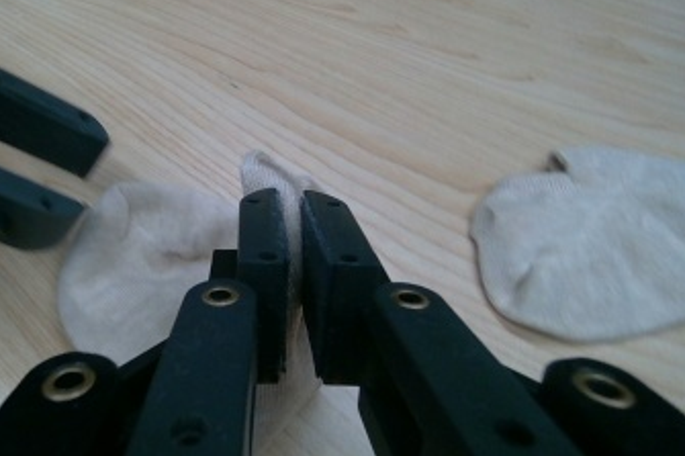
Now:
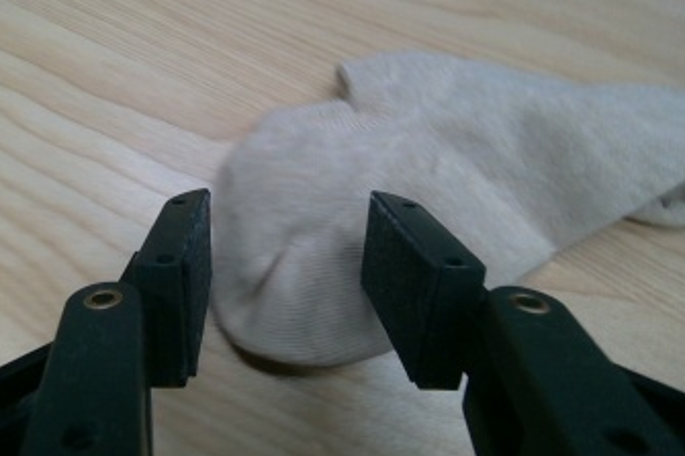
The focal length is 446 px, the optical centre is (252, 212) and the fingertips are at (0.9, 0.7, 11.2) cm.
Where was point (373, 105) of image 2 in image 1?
[586, 178]
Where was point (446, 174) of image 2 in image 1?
[649, 229]
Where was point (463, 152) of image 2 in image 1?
[658, 216]
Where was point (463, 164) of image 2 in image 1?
[659, 225]
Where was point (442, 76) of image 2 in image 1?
[635, 164]
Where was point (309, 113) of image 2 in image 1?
[541, 179]
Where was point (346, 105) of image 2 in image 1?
[566, 176]
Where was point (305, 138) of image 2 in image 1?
[541, 194]
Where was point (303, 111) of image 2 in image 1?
[536, 177]
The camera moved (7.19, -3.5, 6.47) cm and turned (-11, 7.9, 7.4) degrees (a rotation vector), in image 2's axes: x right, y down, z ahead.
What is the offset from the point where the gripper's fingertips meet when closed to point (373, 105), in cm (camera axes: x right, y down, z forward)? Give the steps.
Match in image 1: (586, 178)
Lens distortion: small
With the camera's turn undone = (586, 178) rotated by (11, -7.9, -7.4) degrees = (498, 59)
Parallax in x = 498 − 373 = 125 px
Pixels from centre = 498 − 252 = 246 px
Depth = (focal length × move right − pixels from centre × move ahead) / parallax = (446 × 7.19 − 246 × 6.47) / 125 = (3206.74 − 1591.62) / 125 = 1615.12 / 125 = 12.9 cm
Right of the camera = (x − centre x) × depth / focal length = (373 − 252) × 12.9 / 446 = 3.5 cm
Down from the camera = (y − centre y) × depth / focal length = (105 − 212) × 12.9 / 446 = -3.1 cm
Offset = (right, down, depth) − fingertips = (3.5, -3.1, 12.9) − (0.9, 0.7, 11.2) = (2.6, -3.8, 1.7) cm
Between the fingers? no
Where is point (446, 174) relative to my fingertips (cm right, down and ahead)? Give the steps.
Match in image 1: (649, 229)
Lens distortion: small
With the camera's turn undone = (649, 229) rotated by (11, -7.9, -7.4) degrees = (551, 102)
Parallax in x = 551 − 446 = 105 px
Pixels from centre = 551 − 252 = 299 px
Depth = (focal length × move right − pixels from centre × move ahead) / parallax = (446 × 7.19 − 299 × 6.47) / 105 = (3206.74 − 1934.53) / 105 = 1272.21 / 105 = 12.1 cm
Right of the camera = (x − centre x) × depth / focal length = (446 − 252) × 12.1 / 446 = 5.3 cm
Down from the camera = (y − centre y) × depth / focal length = (174 − 212) × 12.1 / 446 = -1.0 cm
Offset = (right, down, depth) − fingertips = (5.3, -1.0, 12.1) − (0.9, 0.7, 11.2) = (4.4, -1.7, 0.9) cm
Between the fingers? maybe
